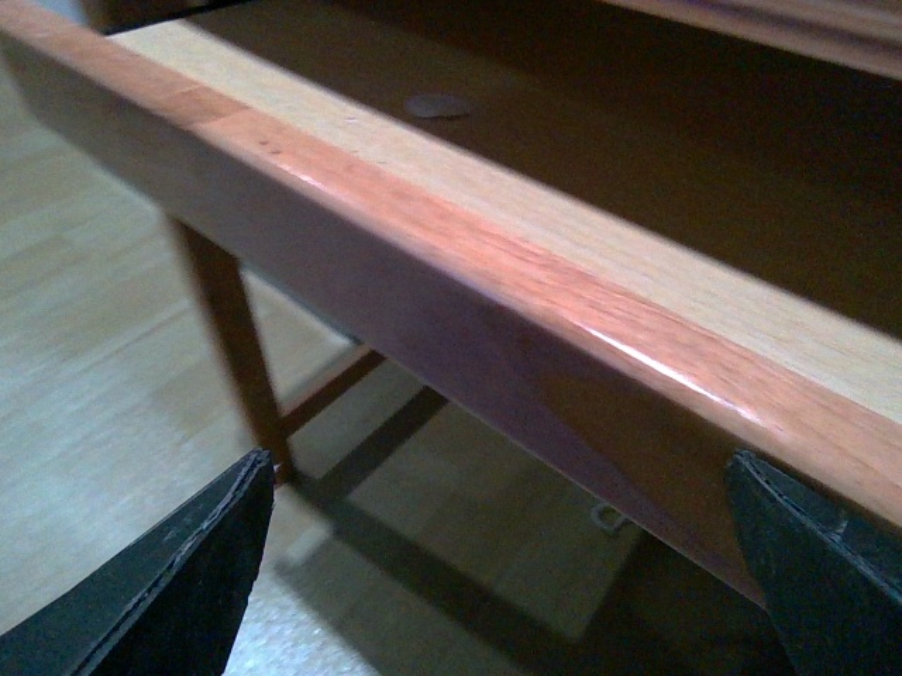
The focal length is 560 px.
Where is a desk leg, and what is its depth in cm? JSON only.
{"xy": [240, 327], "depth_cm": 64.1}
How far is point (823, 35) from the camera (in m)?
0.123
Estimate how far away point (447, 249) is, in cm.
12.7
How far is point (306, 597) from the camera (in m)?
0.743
